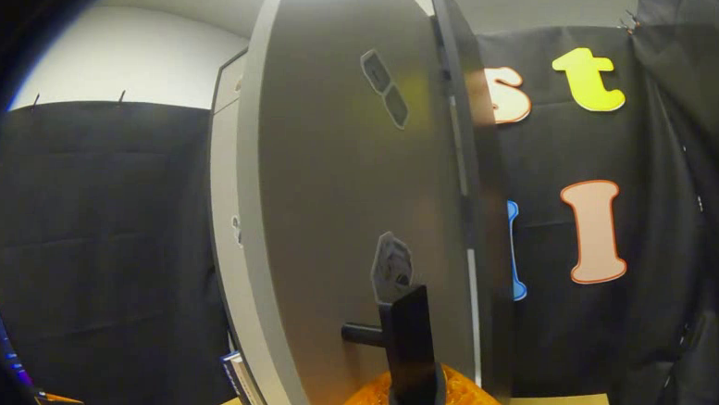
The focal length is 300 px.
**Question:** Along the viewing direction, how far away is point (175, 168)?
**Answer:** 40.3 inches

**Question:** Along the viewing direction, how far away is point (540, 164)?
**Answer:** 26.3 inches

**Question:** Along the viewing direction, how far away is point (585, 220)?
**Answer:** 23.4 inches

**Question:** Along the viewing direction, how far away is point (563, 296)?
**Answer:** 23.7 inches

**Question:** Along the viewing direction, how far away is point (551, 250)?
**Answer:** 24.8 inches

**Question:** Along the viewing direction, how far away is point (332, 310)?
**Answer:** 4.9 inches

